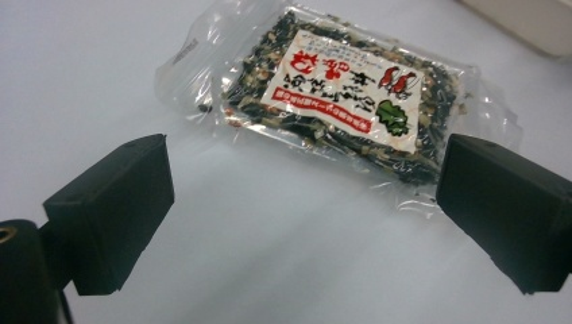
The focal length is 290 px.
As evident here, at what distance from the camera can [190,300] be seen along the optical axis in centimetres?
15.7

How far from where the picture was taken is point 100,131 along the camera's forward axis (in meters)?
0.205

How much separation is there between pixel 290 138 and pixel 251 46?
9.8cm

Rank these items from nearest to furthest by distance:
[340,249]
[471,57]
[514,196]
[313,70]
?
[514,196]
[340,249]
[313,70]
[471,57]

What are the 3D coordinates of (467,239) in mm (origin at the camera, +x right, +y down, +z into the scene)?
(125, 54, 199)

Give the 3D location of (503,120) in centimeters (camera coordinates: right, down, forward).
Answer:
(17.9, -3.3, 23.6)

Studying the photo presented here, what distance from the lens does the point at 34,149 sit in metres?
0.192

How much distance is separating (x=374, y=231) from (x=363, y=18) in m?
0.240

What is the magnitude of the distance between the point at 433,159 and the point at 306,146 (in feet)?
0.306

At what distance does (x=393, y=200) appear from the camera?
8.10 inches

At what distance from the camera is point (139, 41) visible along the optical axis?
0.841 ft

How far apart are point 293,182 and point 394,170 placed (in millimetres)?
69

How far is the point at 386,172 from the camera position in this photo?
0.196m

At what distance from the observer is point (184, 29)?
272 millimetres

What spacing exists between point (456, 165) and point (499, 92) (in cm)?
27.0

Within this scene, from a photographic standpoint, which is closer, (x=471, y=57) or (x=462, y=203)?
(x=462, y=203)

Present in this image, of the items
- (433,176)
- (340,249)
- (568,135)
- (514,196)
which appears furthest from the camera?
(568,135)

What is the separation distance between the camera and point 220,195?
19.1 cm

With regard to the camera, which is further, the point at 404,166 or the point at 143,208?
the point at 404,166

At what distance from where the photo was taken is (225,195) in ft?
0.629

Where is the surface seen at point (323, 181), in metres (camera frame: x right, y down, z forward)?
(0.027, 0.014, 0.206)

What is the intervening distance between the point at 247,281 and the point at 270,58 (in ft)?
0.563

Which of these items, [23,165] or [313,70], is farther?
[313,70]
